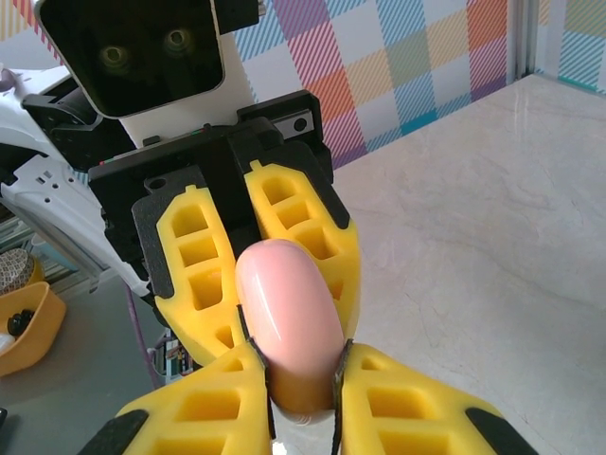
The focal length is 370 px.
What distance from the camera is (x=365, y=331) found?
1.579ft

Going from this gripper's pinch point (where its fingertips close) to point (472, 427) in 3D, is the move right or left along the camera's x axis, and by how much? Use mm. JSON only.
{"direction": "right", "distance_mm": 25}

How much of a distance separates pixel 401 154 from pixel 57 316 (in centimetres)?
72.2

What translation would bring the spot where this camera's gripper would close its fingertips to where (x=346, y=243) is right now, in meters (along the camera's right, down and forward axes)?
(0.013, -0.031, 0.022)

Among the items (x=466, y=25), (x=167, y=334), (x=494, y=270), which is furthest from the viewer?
(x=466, y=25)

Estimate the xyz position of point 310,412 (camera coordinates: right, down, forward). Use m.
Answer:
(0.003, 0.041, 0.082)

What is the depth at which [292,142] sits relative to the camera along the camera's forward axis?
135mm

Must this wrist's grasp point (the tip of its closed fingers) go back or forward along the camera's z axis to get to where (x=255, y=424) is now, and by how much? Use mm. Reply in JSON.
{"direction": "back", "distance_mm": 34}

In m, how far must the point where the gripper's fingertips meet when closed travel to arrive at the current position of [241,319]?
0.021

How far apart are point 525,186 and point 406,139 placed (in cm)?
25.6

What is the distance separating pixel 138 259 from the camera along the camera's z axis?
16.0cm

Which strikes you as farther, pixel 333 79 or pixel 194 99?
pixel 333 79

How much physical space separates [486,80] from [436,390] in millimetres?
914

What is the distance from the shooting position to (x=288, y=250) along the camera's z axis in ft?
0.299

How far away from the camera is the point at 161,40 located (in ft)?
0.333

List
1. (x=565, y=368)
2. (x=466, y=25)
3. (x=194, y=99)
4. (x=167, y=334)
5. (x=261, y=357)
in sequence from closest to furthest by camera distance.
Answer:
(x=261, y=357) → (x=194, y=99) → (x=565, y=368) → (x=167, y=334) → (x=466, y=25)

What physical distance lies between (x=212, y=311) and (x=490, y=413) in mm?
70

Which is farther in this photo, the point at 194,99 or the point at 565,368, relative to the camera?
the point at 565,368

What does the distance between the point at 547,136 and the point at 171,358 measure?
70.0 centimetres

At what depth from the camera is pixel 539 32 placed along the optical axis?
739mm

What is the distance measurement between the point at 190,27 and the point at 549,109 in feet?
2.471

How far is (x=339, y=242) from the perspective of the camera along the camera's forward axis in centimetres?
11.5

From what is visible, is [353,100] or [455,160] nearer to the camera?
[455,160]

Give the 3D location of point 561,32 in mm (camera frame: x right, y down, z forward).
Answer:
(495, -368, 693)

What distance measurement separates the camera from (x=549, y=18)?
2.310 feet

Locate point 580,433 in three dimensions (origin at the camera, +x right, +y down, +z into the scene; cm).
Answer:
(25.5, 18.5, 33.4)

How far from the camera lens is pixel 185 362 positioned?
53.9 cm
